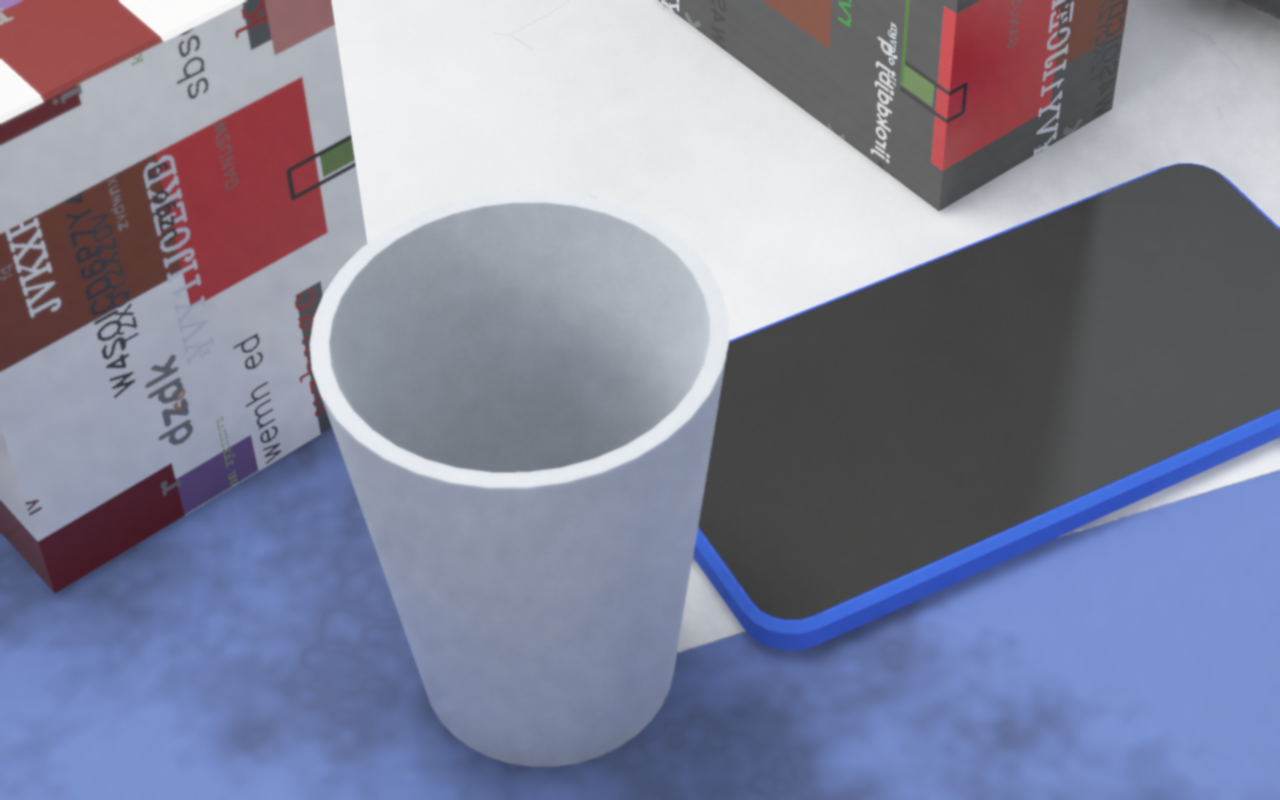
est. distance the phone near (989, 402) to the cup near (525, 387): 10.4 cm
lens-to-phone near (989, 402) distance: 48.5 cm
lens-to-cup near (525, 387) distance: 43.6 cm
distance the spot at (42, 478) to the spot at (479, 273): 9.5 cm
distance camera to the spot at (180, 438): 46.6 cm
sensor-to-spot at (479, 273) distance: 41.8 cm
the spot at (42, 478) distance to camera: 44.6 cm
